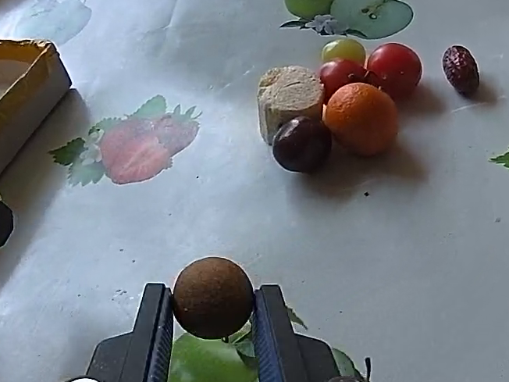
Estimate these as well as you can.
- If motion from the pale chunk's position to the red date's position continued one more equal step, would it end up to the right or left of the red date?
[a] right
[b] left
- [a] right
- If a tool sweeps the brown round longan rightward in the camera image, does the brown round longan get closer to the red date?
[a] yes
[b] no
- [a] yes
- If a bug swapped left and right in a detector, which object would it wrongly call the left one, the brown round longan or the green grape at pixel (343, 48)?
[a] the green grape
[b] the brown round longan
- [a] the green grape
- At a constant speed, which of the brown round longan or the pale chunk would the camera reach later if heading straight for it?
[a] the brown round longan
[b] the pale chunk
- [b] the pale chunk
